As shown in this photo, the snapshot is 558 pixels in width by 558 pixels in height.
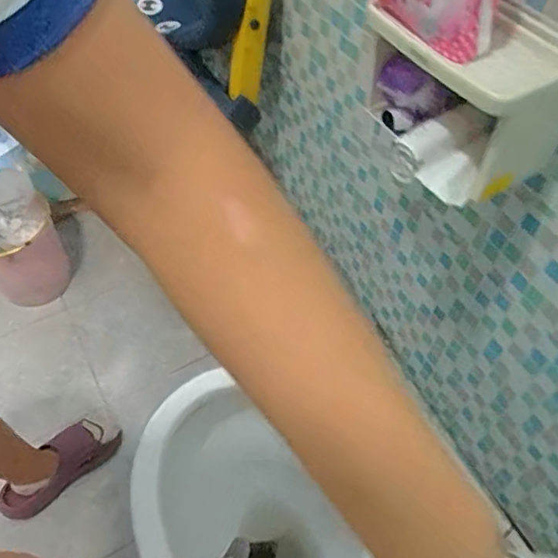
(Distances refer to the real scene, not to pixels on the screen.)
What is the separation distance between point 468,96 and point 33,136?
1.342 ft

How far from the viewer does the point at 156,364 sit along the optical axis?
4.193 feet

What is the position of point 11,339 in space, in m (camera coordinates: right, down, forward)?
(-0.657, 0.148, 1.294)

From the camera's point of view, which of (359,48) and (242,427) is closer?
(359,48)

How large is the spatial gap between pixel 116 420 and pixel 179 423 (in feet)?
1.519

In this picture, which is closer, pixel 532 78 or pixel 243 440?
pixel 532 78

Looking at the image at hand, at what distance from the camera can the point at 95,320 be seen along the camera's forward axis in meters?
1.351

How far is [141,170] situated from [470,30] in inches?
16.41

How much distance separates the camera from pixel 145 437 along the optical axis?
0.787m

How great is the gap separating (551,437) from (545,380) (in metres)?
0.109

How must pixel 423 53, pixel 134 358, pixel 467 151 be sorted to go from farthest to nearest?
1. pixel 134 358
2. pixel 467 151
3. pixel 423 53

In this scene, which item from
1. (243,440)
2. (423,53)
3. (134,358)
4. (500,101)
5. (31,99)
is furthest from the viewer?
(134,358)

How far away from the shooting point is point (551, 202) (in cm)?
61.6

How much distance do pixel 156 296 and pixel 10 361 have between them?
372 millimetres

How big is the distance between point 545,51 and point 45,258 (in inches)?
43.84

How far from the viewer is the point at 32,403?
3.921 ft

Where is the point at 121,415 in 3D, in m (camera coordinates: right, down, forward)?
(-0.362, 0.314, 1.202)

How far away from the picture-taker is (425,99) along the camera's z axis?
62.0 centimetres

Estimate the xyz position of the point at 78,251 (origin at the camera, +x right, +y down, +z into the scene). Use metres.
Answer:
(-0.545, -0.075, 1.437)

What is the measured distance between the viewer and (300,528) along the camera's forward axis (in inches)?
34.27

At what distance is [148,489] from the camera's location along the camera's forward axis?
29.69 inches

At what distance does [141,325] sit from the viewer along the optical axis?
1338mm

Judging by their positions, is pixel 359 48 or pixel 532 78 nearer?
pixel 532 78
